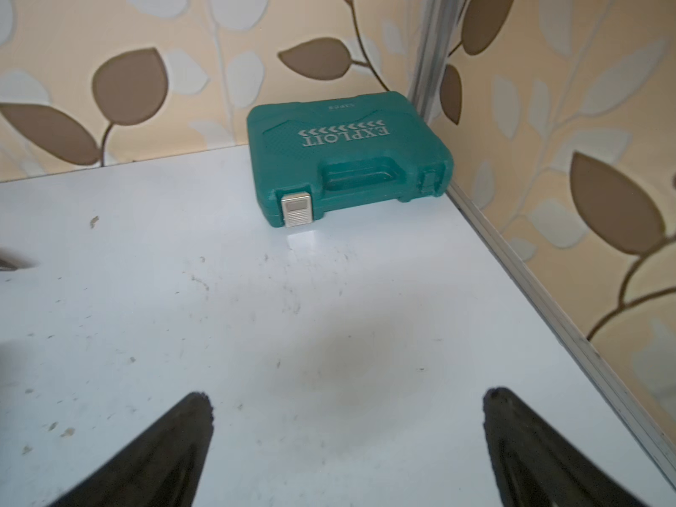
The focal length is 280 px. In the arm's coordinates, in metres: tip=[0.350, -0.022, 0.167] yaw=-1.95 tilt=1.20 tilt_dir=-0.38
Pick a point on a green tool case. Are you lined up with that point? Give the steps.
Green tool case: pixel (340, 154)
Where the gripper would land if lowered vertically: (340, 471)
Gap right in the picture ≈ -0.005 m
Gap up in the picture ≈ 0.298 m
Picture right, in the arm's axes = (cos(yaw), sin(yaw)) = (cos(-1.95), sin(-1.95)) = (-0.370, -0.929)
Picture up, in the arm's axes = (-sin(yaw), cos(yaw)) = (0.929, -0.370)
Move = gap right * picture right + gap up * picture up = -0.005 * (-0.370, -0.929) + 0.298 * (0.929, -0.370) = (0.279, -0.106) m
Target = tip + move = (0.350, -0.022) + (0.279, -0.106) = (0.629, -0.128) m
Length of the move = sqrt(0.279^2 + (-0.106)^2) = 0.298 m
Lined up (within 0.02 m)? 0.298 >= 0.02, so no
